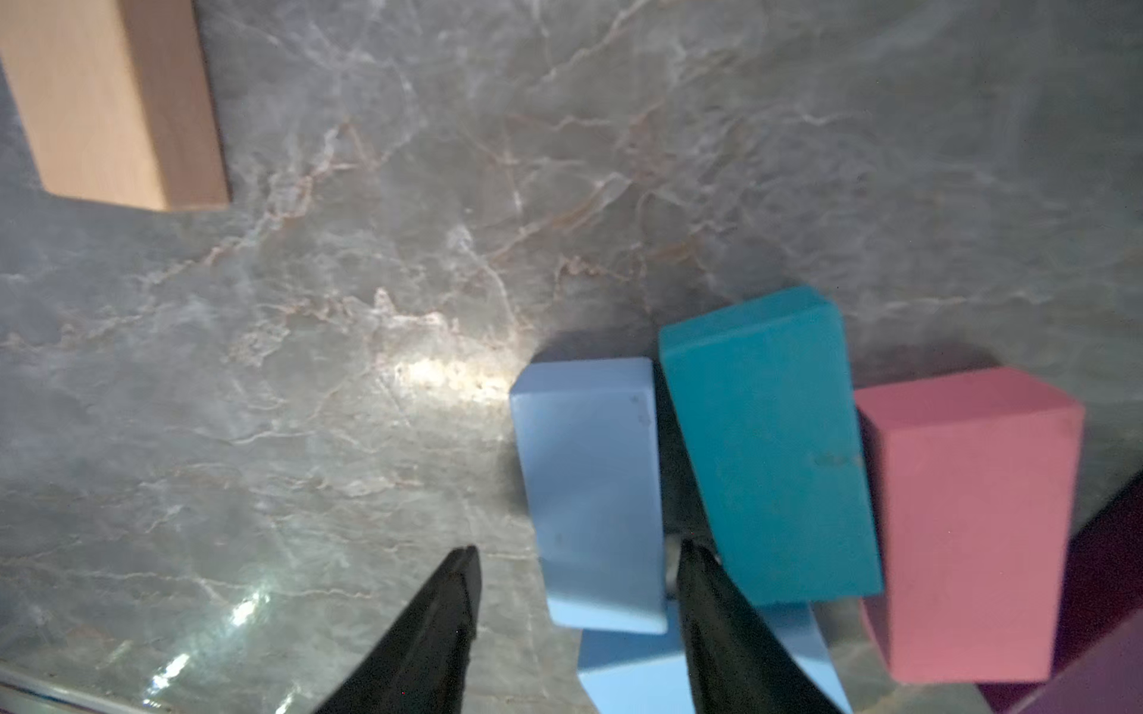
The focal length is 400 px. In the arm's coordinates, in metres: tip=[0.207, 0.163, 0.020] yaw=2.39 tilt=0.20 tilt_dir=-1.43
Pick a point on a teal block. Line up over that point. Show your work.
Teal block: pixel (756, 370)
Spot straight below the gripper: (575, 577)
Error right in the picture ≈ 0.032 m
Error up in the picture ≈ 0.054 m
Picture right, in the arm's axes = (cos(yaw), sin(yaw)) = (cos(2.39), sin(2.39)) = (-0.731, 0.683)
Picture up, in the arm's axes = (-sin(yaw), cos(yaw)) = (-0.683, -0.731)
Move = error right × picture right + error up × picture up = 0.032 × (-0.731, 0.683) + 0.054 × (-0.683, -0.731) = (-0.060, -0.018) m
Target = tip + move = (0.207, 0.163) + (-0.060, -0.018) = (0.147, 0.145) m
Length of the move = √((-0.060)² + (-0.018)²) = 0.063 m
Lined up to begin with (within 0.02 m)? 0.063 ≥ 0.02, so no
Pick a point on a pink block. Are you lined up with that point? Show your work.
Pink block: pixel (974, 437)
Spot straight below the gripper: (575, 577)
Error right in the picture ≈ 0.068 m
Error up in the picture ≈ 0.044 m
Picture right, in the arm's axes = (cos(yaw), sin(yaw)) = (cos(2.39), sin(2.39)) = (-0.731, 0.683)
Picture up, in the arm's axes = (-sin(yaw), cos(yaw)) = (-0.683, -0.731)
Move = error right × picture right + error up × picture up = 0.068 × (-0.731, 0.683) + 0.044 × (-0.683, -0.731) = (-0.080, 0.014) m
Target = tip + move = (0.207, 0.163) + (-0.080, 0.014) = (0.127, 0.177) m
Length of the move = √((-0.080)² + 0.014²) = 0.081 m
Lined up (within 0.02 m)? 0.081 ≥ 0.02, so no
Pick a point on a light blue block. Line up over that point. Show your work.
Light blue block: pixel (581, 405)
Spot straight below the gripper: (575, 577)
Error right in the picture ≈ 0.001 m
Error up in the picture ≈ 0.044 m
Picture right, in the arm's axes = (cos(yaw), sin(yaw)) = (cos(2.39), sin(2.39)) = (-0.731, 0.683)
Picture up, in the arm's axes = (-sin(yaw), cos(yaw)) = (-0.683, -0.731)
Move = error right × picture right + error up × picture up = 0.001 × (-0.731, 0.683) + 0.044 × (-0.683, -0.731) = (-0.031, -0.031) m
Target = tip + move = (0.207, 0.163) + (-0.031, -0.031) = (0.176, 0.132) m
Length of the move = √((-0.031)² + (-0.031)²) = 0.044 m
Lined up to begin with (within 0.02 m)? 0.044 ≥ 0.02, so no
